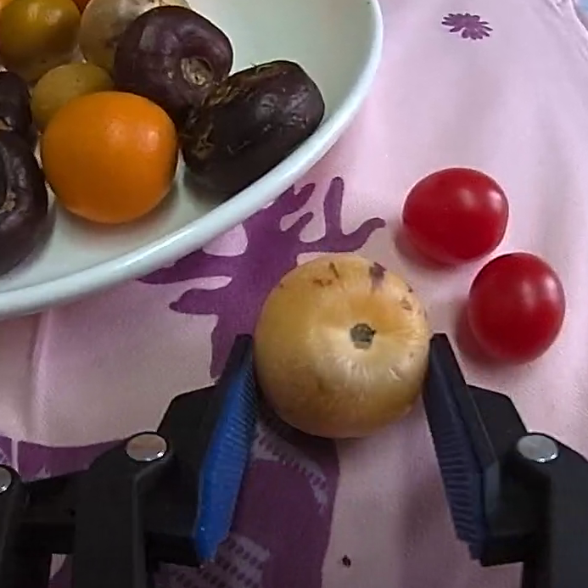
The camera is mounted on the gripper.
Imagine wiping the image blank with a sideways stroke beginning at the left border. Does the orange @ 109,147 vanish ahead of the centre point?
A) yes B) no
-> A
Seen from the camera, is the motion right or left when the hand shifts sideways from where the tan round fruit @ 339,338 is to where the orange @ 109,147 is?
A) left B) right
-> A
